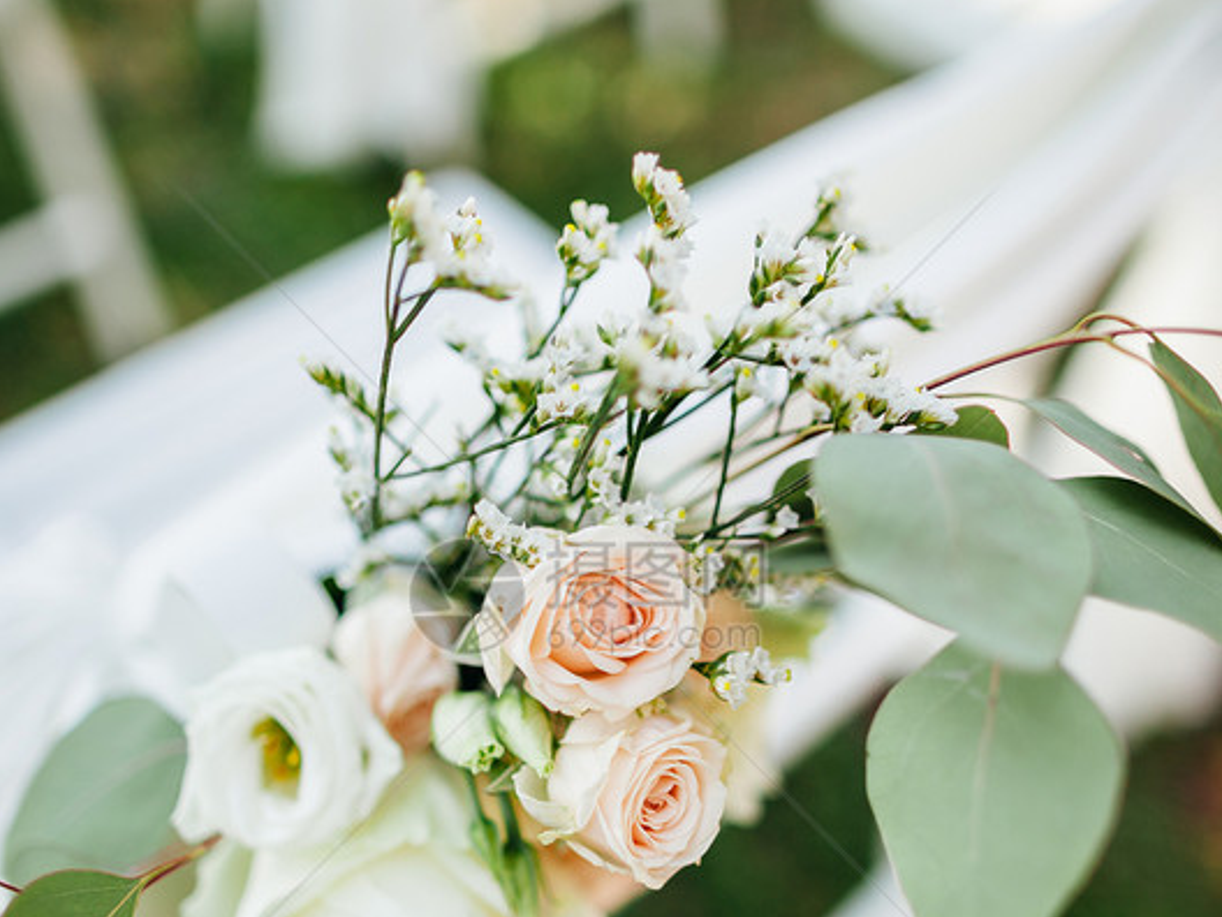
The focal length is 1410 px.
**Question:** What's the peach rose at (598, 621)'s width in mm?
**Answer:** 42 mm

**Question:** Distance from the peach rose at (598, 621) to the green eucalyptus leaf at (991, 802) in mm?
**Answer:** 78 mm

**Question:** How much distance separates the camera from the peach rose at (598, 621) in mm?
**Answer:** 265 mm

